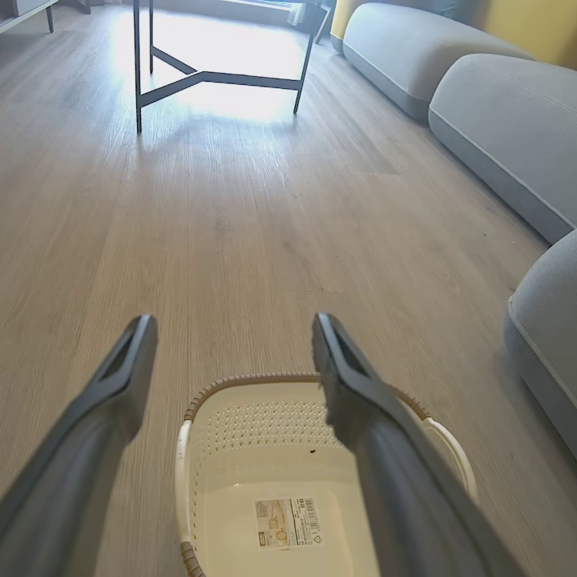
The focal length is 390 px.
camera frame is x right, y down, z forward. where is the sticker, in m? (0.054, 0.308, 0.496)
